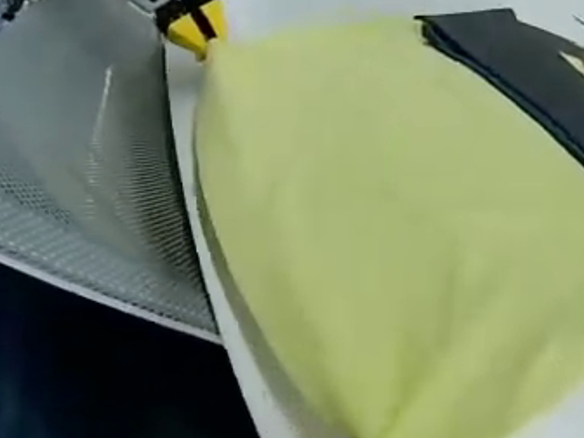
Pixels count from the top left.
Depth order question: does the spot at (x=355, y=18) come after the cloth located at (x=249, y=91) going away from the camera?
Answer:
Yes.
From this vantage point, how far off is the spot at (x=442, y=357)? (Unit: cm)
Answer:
Approximately 13.1 centimetres.
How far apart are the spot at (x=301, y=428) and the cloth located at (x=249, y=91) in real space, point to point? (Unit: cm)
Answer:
Roughly 22.1 centimetres in a straight line.
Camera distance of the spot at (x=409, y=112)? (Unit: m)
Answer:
0.231 metres.
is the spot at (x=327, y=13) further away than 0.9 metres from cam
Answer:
No.
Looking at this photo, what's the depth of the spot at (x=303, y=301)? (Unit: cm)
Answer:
The camera is 15.7 centimetres from the spot at (x=303, y=301).
